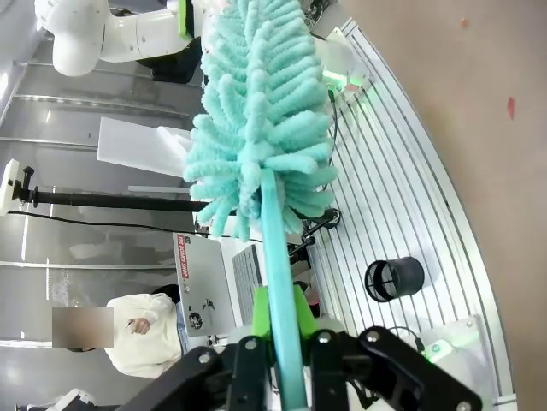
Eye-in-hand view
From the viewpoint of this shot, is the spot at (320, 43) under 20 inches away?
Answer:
No
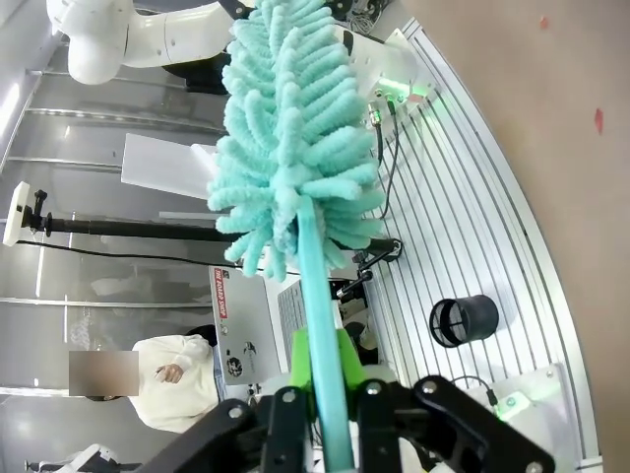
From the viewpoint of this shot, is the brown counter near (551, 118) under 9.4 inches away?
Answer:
No
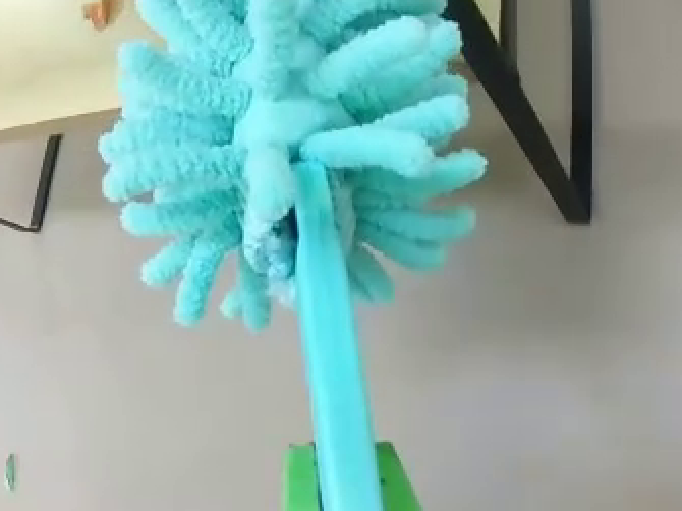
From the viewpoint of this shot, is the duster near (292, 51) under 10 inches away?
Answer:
Yes
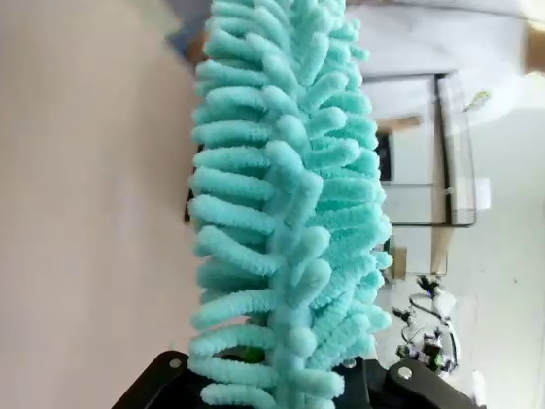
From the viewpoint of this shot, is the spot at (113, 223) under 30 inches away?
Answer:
Yes
